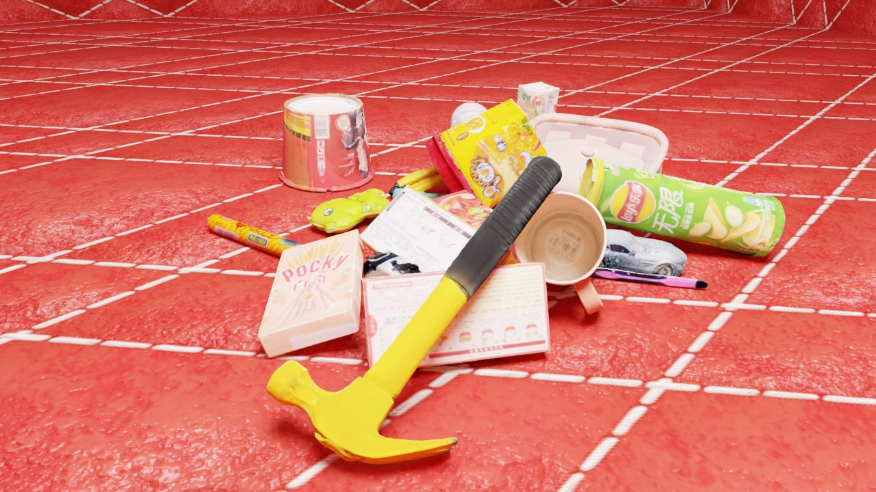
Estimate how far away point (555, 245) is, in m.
0.562
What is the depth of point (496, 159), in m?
0.727
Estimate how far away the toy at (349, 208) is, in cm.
76.3
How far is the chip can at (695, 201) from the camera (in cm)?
70.7
